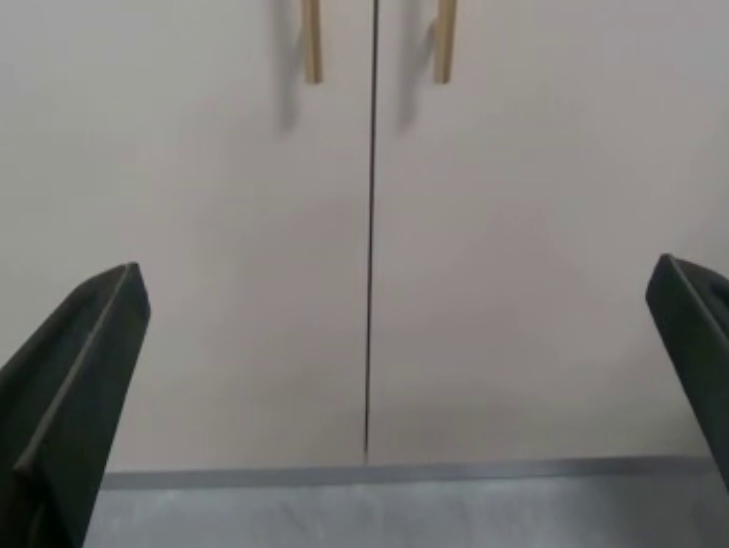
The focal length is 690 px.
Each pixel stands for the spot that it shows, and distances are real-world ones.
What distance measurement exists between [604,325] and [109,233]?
445 millimetres

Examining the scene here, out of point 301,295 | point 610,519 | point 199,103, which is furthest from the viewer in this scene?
point 610,519

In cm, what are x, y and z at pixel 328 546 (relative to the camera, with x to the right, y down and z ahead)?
(-4.3, 33.6, 81.6)

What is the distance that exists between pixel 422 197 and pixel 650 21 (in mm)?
191

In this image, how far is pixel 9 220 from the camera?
1.651ft

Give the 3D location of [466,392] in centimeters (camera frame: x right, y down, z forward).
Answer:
(10.6, 12.1, 69.4)

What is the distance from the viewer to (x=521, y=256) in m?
0.57

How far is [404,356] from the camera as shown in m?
0.65

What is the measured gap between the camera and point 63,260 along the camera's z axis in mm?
533

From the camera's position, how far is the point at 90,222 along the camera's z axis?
0.51 meters

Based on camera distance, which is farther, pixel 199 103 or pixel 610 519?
pixel 610 519

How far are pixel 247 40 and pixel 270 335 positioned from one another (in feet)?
0.88

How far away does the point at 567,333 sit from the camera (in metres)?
0.64

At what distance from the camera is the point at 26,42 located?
420 mm

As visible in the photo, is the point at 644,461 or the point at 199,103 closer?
the point at 199,103

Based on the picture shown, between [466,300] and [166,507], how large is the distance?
1.645 feet

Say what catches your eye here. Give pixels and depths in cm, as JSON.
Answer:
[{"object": "double cabinet doors", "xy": [374, 201], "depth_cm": 52.4}]

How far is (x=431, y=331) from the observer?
2.056 feet
